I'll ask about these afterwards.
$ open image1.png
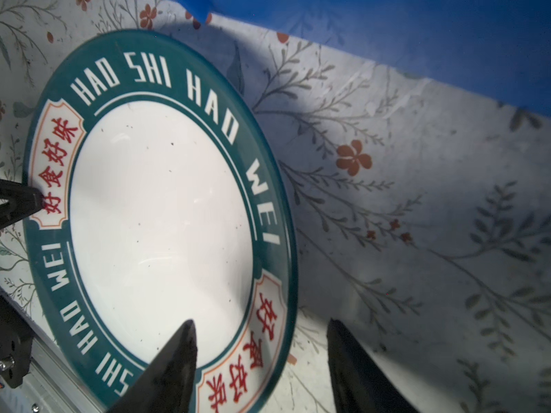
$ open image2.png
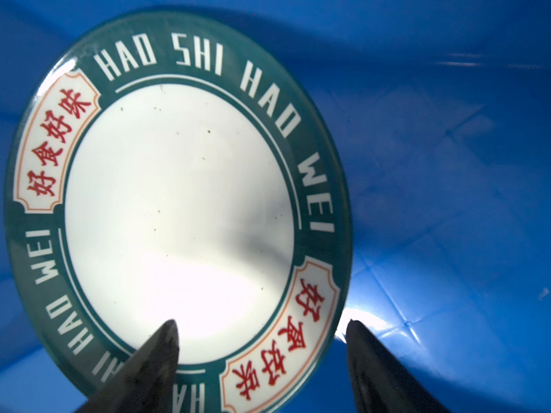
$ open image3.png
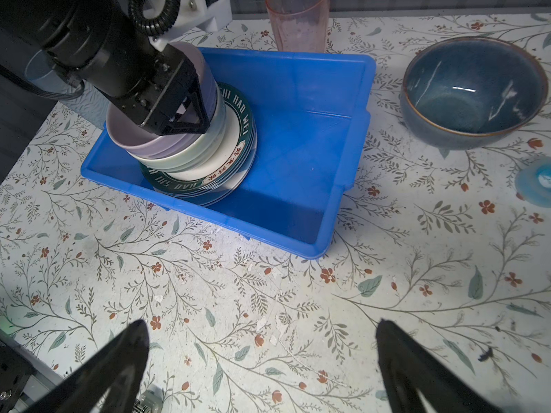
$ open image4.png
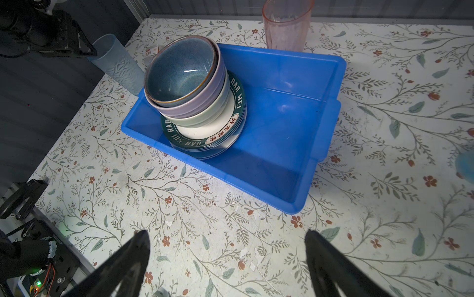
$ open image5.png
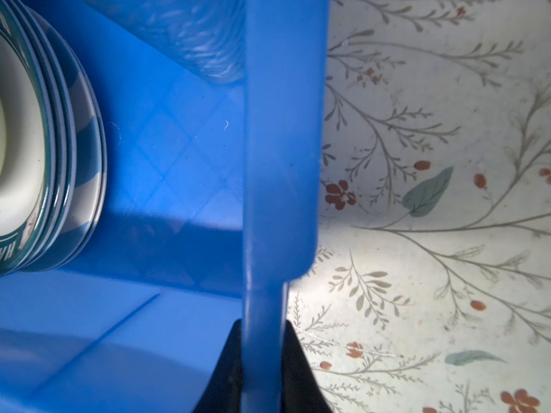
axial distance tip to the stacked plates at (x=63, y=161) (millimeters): 81
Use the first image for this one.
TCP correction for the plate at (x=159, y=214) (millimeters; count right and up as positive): [-57, 23]
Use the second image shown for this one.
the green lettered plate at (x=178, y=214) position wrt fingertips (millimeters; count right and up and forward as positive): [-47, 22, 53]
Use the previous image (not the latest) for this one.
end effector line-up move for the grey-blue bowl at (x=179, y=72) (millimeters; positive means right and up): [-99, 56]
